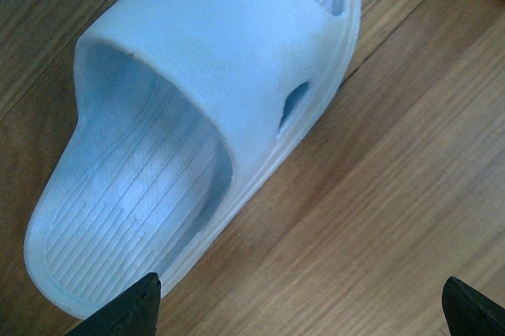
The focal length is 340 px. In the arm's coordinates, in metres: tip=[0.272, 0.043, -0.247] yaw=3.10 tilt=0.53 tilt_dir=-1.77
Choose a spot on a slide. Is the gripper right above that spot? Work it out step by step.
Slide: pixel (189, 128)
Where the gripper would land: (272, 248)
Offset right in the picture ~ -0.045 m
Offset up in the picture ~ 0.062 m
Picture right, in the arm's axes = (cos(yaw), sin(yaw)) = (cos(3.10), sin(3.10)) = (-0.999, 0.042)
Picture up, in the arm's axes = (-sin(yaw), cos(yaw)) = (-0.042, -0.999)
Move = offset right * picture right + offset up * picture up = -0.045 * (-0.999, 0.042) + 0.062 * (-0.042, -0.999) = (0.042, -0.064) m
Target = tip + move = (0.272, 0.043) + (0.042, -0.064) = (0.314, -0.021) m
Distance to move = sqrt(0.042**2 + (-0.064)**2) = 0.077 m
Lined up (within 0.02 m)? 0.077 >= 0.02, so no
